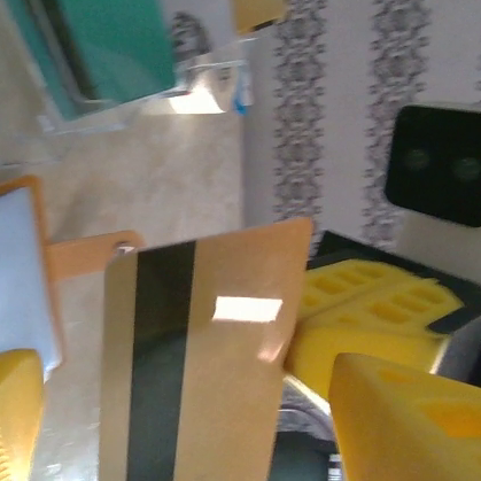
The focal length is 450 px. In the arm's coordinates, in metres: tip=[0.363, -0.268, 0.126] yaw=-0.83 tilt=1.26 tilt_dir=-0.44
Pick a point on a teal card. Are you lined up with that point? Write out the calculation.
Teal card: pixel (111, 10)
Spot straight below the gripper: (186, 374)
Offset right in the image ≈ 0.071 m (measured in the arm's xy plane; from this camera angle, the point appears left of the landing spot)
Offset up in the image ≈ 0.103 m
Image right, in the arm's axes = (cos(yaw), sin(yaw)) = (cos(-0.83), sin(-0.83)) = (0.675, -0.738)
Image up, in the arm's axes = (-sin(yaw), cos(yaw)) = (0.738, 0.675)
Move = offset right × image right + offset up × image up = 0.071 × (0.675, -0.738) + 0.103 × (0.738, 0.675) = (0.124, 0.017) m
New position = tip + move = (0.363, -0.268) + (0.124, 0.017) = (0.487, -0.251) m
Distance to move = √(0.124² + 0.017²) = 0.125 m
Lined up (within 0.02 m)? 0.125 ≥ 0.02, so no
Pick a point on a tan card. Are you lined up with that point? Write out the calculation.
Tan card: pixel (202, 356)
Spot straight below the gripper: (186, 374)
Offset right in the image ≈ 0.003 m
Offset up in the image ≈ 0.003 m
Image right, in the arm's axes = (cos(yaw), sin(yaw)) = (cos(-0.83), sin(-0.83)) = (0.675, -0.738)
Image up, in the arm's axes = (-sin(yaw), cos(yaw)) = (0.738, 0.675)
Move = offset right × image right + offset up × image up = 0.003 × (0.675, -0.738) + 0.003 × (0.738, 0.675) = (0.004, 0.000) m
New position = tip + move = (0.363, -0.268) + (0.004, 0.000) = (0.367, -0.268) m
Distance to move = √(0.004² + 0.000²) = 0.004 m
Lined up (within 0.02 m)? 0.004 < 0.02, so yes
